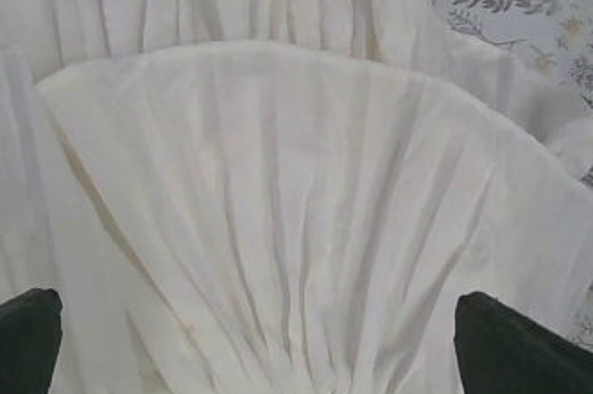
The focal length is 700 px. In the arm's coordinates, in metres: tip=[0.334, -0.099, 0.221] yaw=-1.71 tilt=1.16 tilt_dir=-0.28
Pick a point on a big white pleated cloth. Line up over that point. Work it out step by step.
Big white pleated cloth: pixel (260, 214)
Going straight down, the gripper lands at: (145, 352)
Error right in the picture ≈ 0.054 m
Error up in the picture ≈ 0.068 m
Picture right, in the arm's axes = (cos(yaw), sin(yaw)) = (cos(-1.71), sin(-1.71)) = (-0.139, -0.990)
Picture up, in the arm's axes = (-sin(yaw), cos(yaw)) = (0.990, -0.139)
Move = error right × picture right + error up × picture up = 0.054 × (-0.139, -0.990) + 0.068 × (0.990, -0.139) = (0.060, -0.063) m
New position = tip + move = (0.334, -0.099) + (0.060, -0.063) = (0.394, -0.162) m
Distance to move = √(0.060² + (-0.063)²) = 0.087 m
Lined up before the move (within 0.02 m)? 0.087 ≥ 0.02, so no
